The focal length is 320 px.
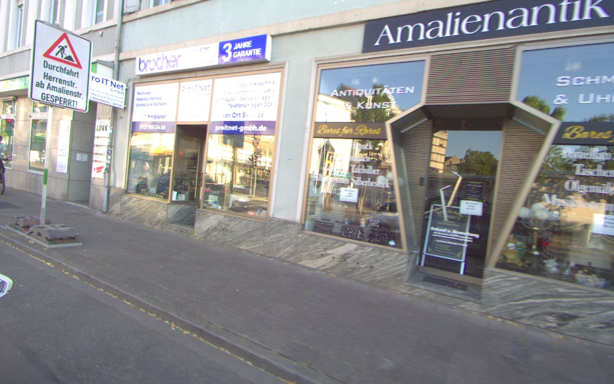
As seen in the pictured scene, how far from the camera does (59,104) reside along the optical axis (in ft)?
17.6

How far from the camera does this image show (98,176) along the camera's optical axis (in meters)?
8.62

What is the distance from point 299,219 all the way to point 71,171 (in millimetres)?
8217

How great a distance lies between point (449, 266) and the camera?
5952 millimetres

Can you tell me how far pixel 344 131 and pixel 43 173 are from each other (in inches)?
423

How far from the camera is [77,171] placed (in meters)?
9.67

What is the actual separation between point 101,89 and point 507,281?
896cm

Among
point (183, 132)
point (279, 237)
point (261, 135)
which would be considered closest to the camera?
point (279, 237)

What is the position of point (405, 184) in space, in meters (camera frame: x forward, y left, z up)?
(5.16, -1.58, 0.26)

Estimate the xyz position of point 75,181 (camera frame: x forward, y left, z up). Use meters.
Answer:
(9.68, 7.13, 0.57)

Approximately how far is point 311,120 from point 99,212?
6747 mm

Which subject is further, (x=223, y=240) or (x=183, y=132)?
(x=183, y=132)

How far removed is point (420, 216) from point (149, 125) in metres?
6.46

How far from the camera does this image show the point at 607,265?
420cm

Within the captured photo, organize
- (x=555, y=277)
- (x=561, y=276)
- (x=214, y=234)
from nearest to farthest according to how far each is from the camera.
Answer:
(x=555, y=277) → (x=561, y=276) → (x=214, y=234)

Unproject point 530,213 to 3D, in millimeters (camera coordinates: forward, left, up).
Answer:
(4296, -3022, -170)

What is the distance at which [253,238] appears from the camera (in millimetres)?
5791

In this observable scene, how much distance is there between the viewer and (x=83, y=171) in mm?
9811

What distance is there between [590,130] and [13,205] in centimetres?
1164

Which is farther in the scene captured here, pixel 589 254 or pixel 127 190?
pixel 127 190

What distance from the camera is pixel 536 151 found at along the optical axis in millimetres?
4380

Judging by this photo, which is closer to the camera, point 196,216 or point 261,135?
point 261,135

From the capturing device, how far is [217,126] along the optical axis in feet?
21.2
